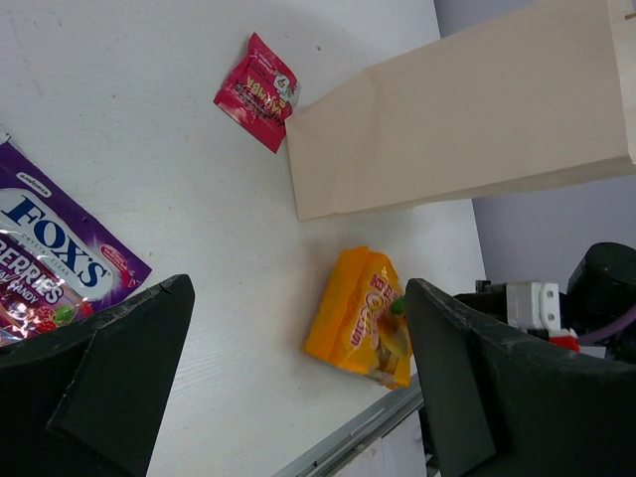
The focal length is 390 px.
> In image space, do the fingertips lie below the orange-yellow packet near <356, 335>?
no
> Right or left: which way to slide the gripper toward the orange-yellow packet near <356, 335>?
right
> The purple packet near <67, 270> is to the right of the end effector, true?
no
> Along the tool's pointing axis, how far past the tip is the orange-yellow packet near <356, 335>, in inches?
4.0 in
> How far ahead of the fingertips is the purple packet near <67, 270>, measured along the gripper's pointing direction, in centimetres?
7.1 cm
